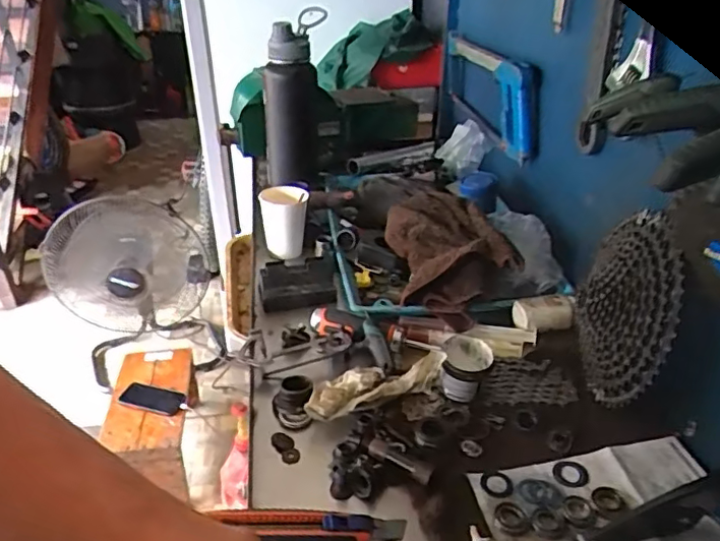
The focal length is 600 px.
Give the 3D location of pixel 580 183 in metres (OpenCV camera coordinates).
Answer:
(0.282, -0.111, 0.762)

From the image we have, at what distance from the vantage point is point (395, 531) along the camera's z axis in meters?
0.493

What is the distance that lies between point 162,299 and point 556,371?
6.334ft

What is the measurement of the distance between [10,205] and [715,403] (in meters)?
2.707

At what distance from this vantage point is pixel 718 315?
0.503 metres

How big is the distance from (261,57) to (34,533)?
1.690 m

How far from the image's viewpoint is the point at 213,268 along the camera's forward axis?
242.4 centimetres

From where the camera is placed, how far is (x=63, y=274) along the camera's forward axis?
2.130 meters

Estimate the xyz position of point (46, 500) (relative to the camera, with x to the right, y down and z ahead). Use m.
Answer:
(-0.150, 0.110, 0.285)

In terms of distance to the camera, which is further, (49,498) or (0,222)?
(0,222)

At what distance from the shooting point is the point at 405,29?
1.335 metres

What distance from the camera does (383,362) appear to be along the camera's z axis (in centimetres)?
66.1

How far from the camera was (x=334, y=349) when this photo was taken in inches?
26.83

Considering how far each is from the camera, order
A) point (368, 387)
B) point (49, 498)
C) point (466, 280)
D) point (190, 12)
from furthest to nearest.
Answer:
point (190, 12), point (466, 280), point (368, 387), point (49, 498)

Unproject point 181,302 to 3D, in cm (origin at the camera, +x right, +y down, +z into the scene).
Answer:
(-70.0, 12.6, 233.4)

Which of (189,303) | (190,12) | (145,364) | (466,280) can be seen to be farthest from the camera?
(189,303)

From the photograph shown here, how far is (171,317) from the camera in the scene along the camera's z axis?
229.7 cm

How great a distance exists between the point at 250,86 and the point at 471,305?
2.001 ft

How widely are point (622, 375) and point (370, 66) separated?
1.002m

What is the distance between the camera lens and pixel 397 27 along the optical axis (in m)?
1.325

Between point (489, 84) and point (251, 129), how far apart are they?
43.7 cm

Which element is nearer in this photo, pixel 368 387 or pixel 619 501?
pixel 619 501

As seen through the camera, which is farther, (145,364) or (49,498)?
(145,364)
